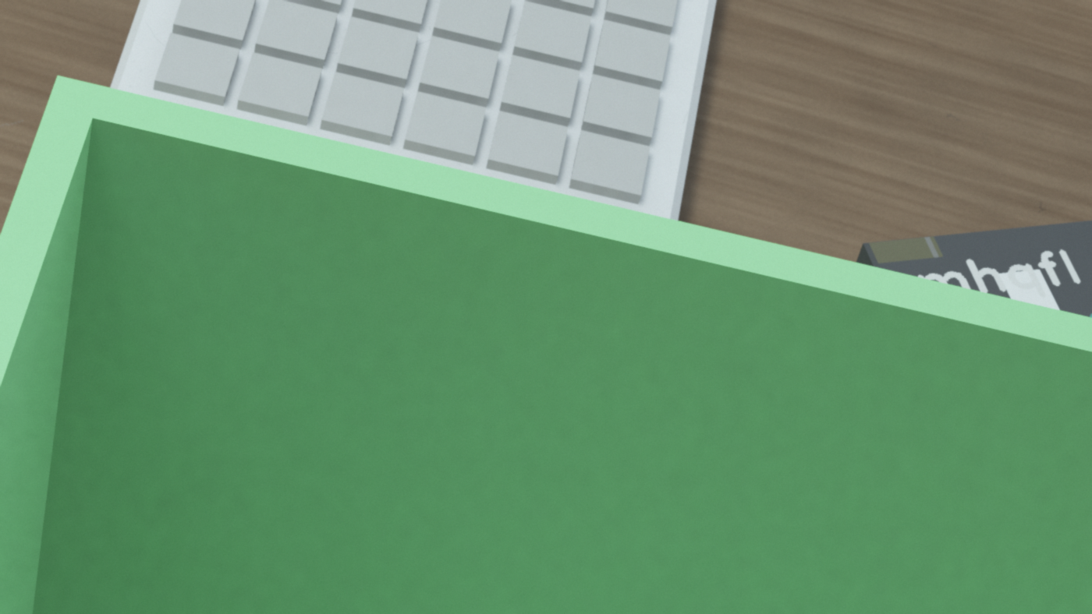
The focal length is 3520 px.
depth from camera for the spot at pixel (926,52)
a) 1.67 metres b) 0.86 metres
b)
Range to the spot at pixel (247,215)?
a) 0.23 metres b) 0.49 metres c) 2.39 metres d) 1.09 metres
b)
distance from camera to the spot at pixel (424,77)?
a) 0.30 metres b) 0.49 metres c) 0.80 metres
c)
Estimate the distance between the camera and the spot at pixel (478,104).
a) 1.49 metres b) 0.80 metres c) 2.78 metres d) 0.43 metres
b)
Range to the spot at pixel (273,26)?
a) 6.79 metres b) 0.80 metres c) 3.33 metres d) 1.63 metres
b)
